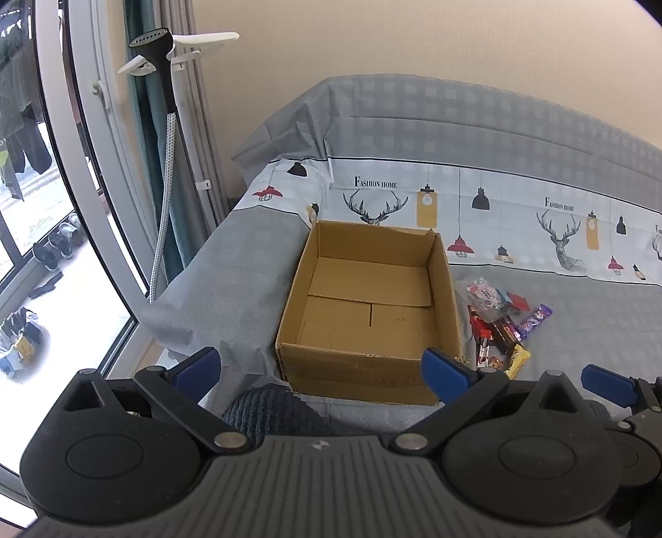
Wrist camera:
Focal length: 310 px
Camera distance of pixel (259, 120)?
102.0 centimetres

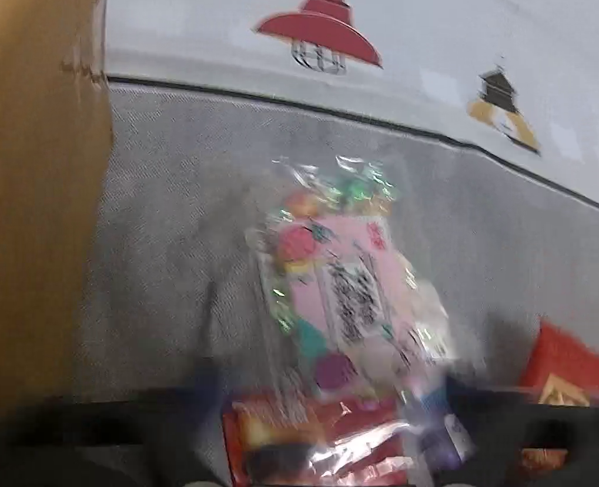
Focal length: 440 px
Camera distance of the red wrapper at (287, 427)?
14.7 centimetres

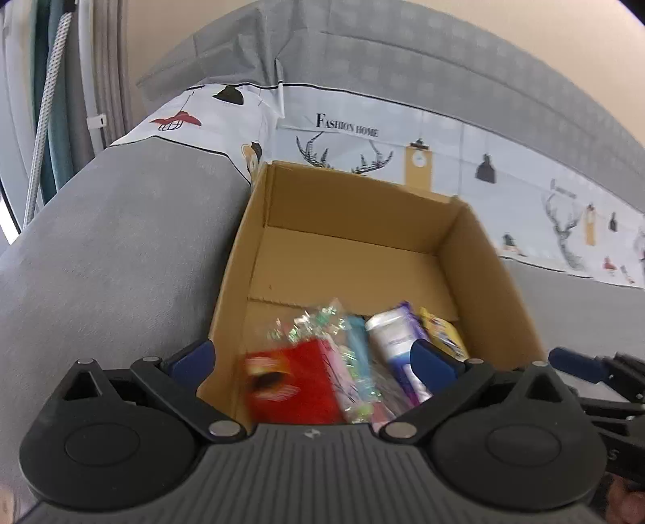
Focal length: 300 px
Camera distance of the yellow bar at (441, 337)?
30.2 centimetres

